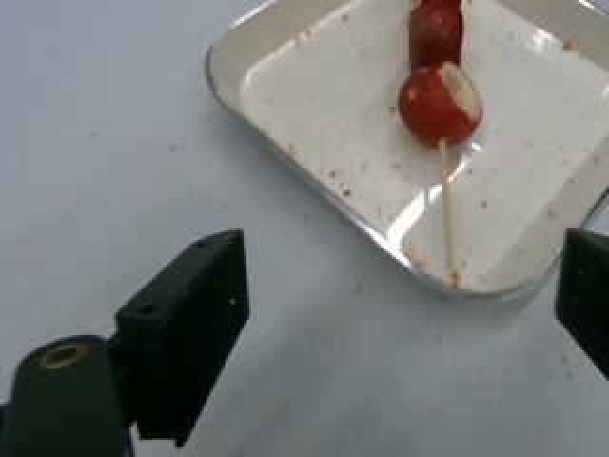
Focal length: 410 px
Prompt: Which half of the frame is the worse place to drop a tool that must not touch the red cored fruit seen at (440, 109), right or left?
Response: right

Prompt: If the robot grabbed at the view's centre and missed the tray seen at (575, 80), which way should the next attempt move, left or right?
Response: right

